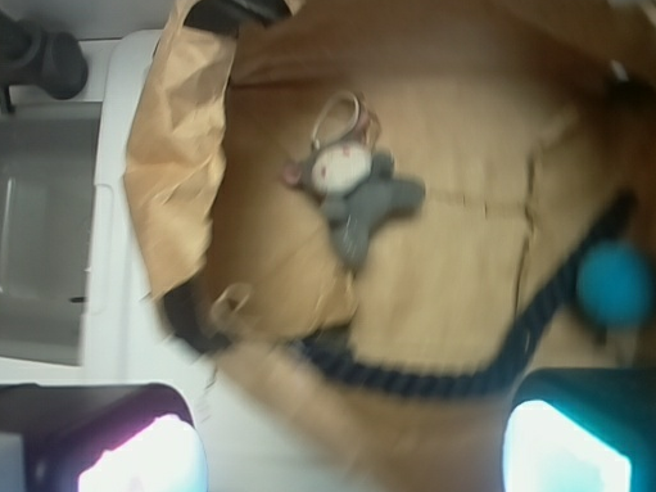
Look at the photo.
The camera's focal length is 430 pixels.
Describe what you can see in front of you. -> You are looking down into an open brown paper bag or similar container with a small grey plush-like toy inside. A dark braided rope curves across the lower part, with a blue round object at the right. To the left are a white surface and a grey basin, and the two gripper tips glow at the bottom corners.
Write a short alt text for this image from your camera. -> A slightly blurry view from above of a small grey toy and a dark rope in a crinkled brown paper container beside a grey basin.
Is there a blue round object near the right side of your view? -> Yes, a blue round object is visible at the right.
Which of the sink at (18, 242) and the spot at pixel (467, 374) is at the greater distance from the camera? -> Out of the sink at (18, 242) and the spot at pixel (467, 374), the one further from the camera is the sink at (18, 242).
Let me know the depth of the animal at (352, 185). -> The camera is separated from the animal at (352, 185) by 214 mm.
